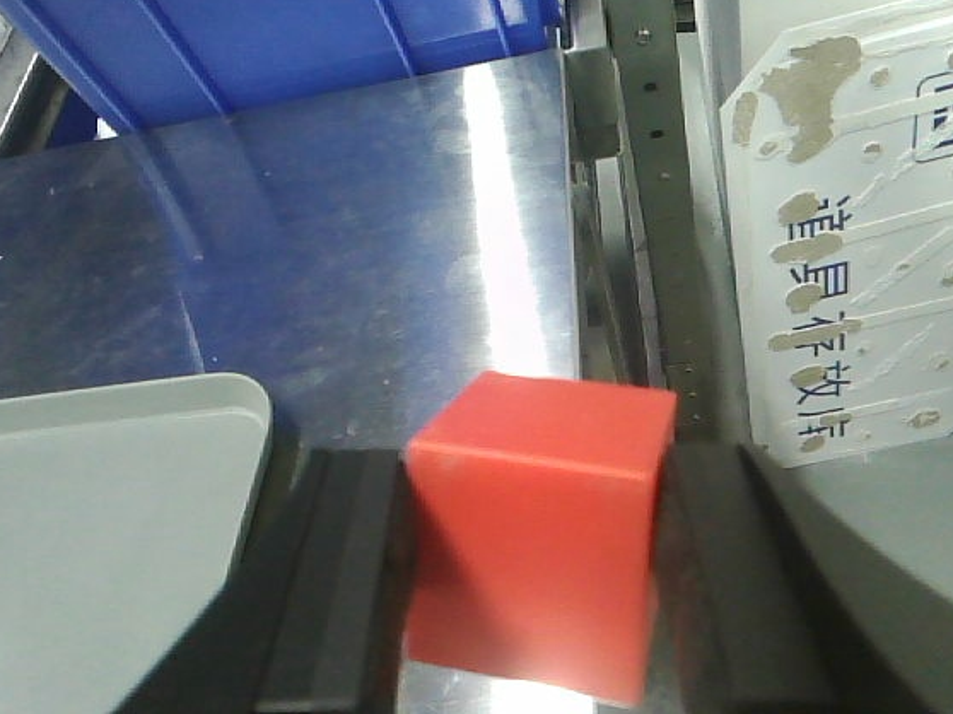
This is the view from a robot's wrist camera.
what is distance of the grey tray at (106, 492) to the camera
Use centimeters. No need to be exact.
36 centimeters
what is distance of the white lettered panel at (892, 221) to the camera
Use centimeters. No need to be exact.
88 centimeters
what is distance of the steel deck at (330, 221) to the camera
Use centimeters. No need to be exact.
46 centimeters
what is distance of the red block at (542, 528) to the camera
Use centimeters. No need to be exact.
11 centimeters
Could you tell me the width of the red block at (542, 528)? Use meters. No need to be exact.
0.03 meters
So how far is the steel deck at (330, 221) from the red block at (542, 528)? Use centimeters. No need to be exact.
37 centimeters
